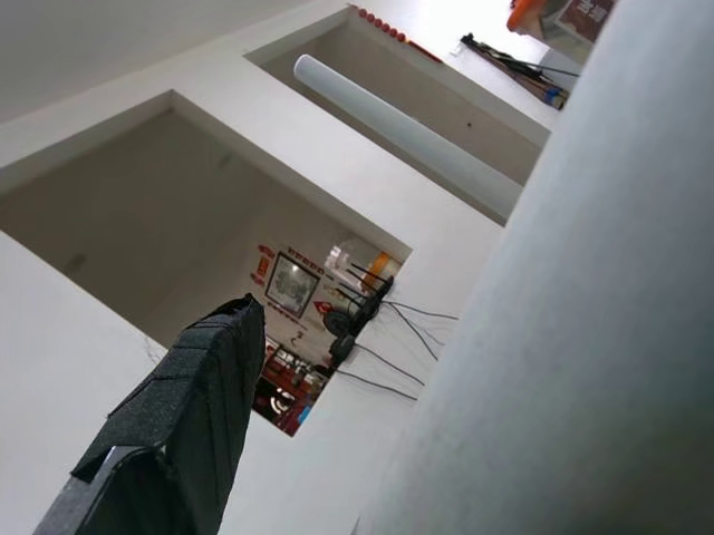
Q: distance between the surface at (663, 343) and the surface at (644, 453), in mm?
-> 17mm
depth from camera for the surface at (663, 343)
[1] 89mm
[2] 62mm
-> 2
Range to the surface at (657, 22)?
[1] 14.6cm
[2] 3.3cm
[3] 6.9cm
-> 3
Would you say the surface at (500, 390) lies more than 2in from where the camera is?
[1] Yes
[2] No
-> 1
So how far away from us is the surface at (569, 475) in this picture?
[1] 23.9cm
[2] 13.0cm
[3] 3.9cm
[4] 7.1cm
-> 4
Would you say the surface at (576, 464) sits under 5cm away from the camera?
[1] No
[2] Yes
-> 1
